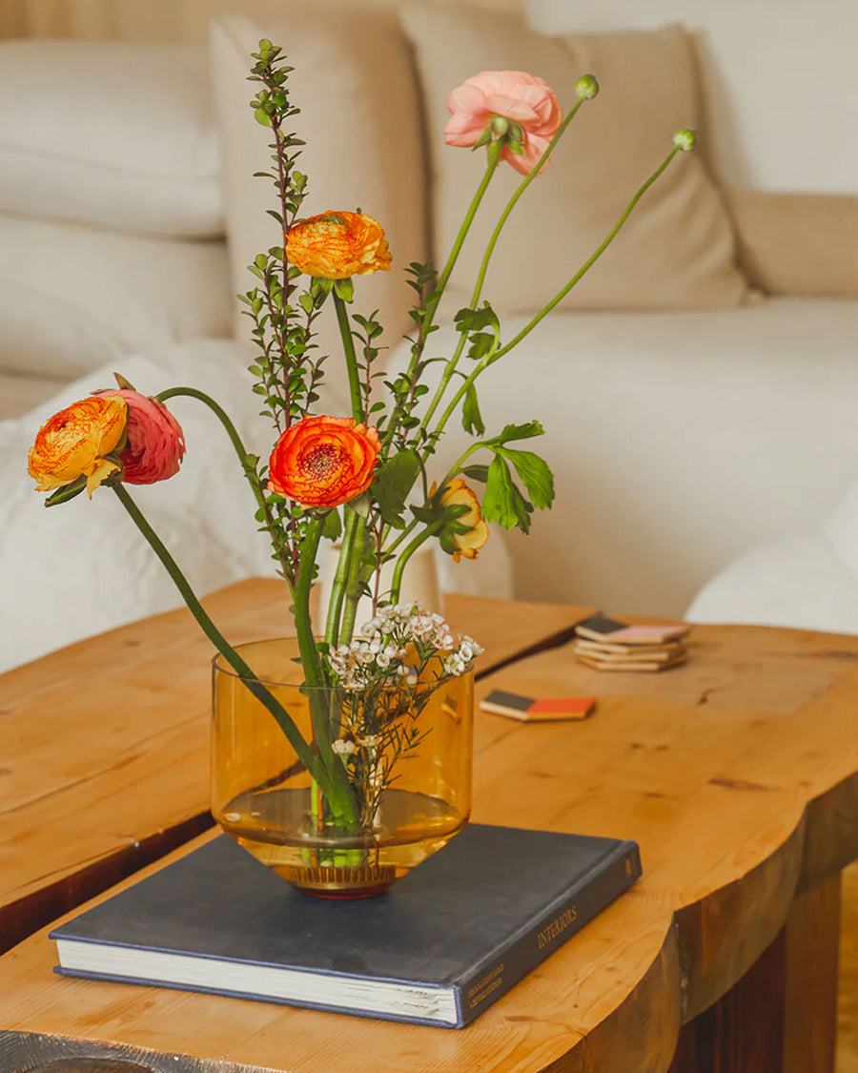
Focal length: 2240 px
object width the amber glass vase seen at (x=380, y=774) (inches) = 5.5
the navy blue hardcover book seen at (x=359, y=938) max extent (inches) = 12.3
